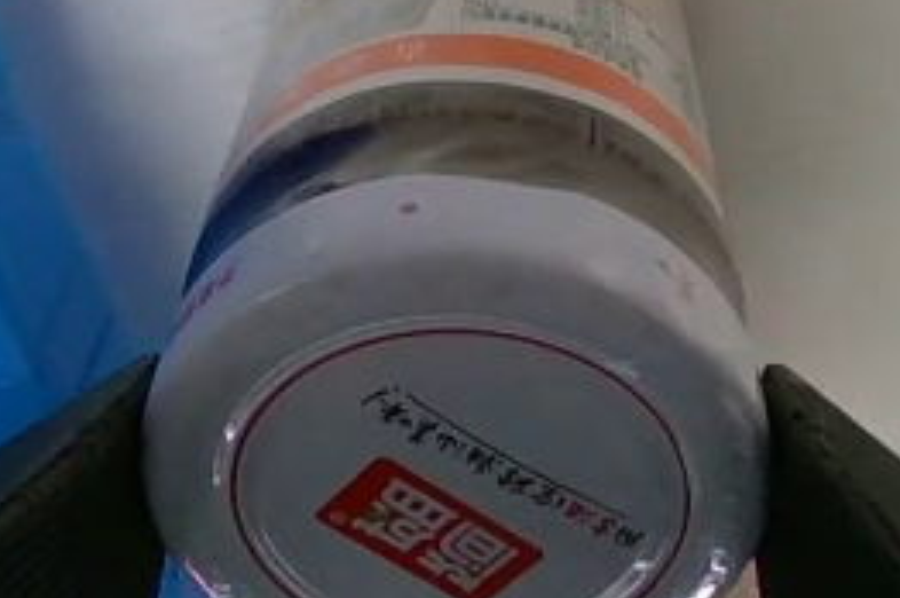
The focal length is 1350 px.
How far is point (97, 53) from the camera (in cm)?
20.7
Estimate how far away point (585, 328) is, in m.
0.119
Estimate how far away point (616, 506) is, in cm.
12.8
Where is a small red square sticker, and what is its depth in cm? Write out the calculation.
Pixel: (389, 510)
Endpoints: (347, 485), (514, 581)
Apparent span = sqrt((514 - 347)^2 + (581 - 485)^2) = 193 px
Real span ≈ 2.0 cm
Depth = focal length * real span / apparent span = 1350 * 2.0 / 193 = 14.0 cm
